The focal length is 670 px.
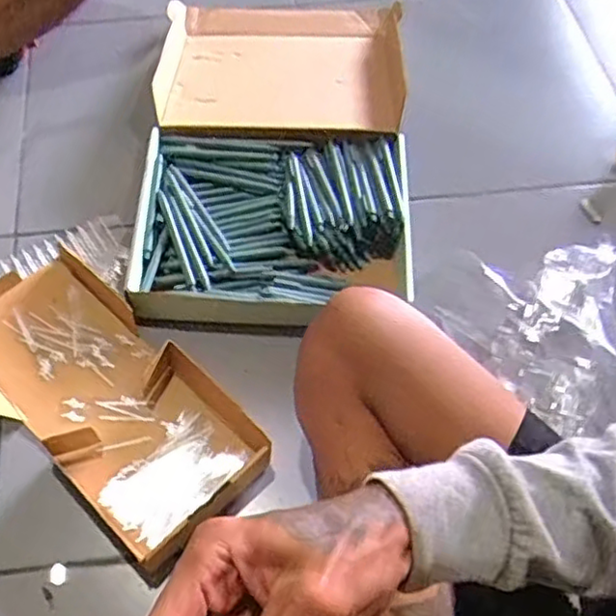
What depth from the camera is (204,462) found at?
0.645 metres

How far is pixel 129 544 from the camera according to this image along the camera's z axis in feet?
1.924

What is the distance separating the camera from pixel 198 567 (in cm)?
26.6

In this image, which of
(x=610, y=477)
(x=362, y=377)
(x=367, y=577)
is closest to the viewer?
(x=367, y=577)

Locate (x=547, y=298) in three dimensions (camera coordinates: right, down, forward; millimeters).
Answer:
(256, -8, 762)

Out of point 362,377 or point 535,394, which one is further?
point 535,394

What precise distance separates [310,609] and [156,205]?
59.8 cm

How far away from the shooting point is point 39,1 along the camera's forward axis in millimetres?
875

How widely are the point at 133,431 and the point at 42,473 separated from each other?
0.321ft

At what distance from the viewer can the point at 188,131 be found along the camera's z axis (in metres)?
0.832

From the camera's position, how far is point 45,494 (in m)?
0.614

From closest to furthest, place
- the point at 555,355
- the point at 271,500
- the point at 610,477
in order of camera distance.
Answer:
the point at 610,477, the point at 271,500, the point at 555,355

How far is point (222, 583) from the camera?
0.876 ft

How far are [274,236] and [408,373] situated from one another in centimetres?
27.6

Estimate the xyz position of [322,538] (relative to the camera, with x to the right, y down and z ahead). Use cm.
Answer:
(0.6, 9.6, 27.7)

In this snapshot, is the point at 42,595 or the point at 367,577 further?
the point at 42,595

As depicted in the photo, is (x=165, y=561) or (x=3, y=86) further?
(x=3, y=86)

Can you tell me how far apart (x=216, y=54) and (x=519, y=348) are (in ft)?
1.868

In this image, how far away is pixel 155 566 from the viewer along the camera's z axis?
0.577 metres

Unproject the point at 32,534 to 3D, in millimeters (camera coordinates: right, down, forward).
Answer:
(-259, 213, 596)

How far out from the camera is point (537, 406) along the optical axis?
0.696m

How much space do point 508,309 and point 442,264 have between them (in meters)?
0.084

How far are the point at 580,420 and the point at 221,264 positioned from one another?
1.323 feet
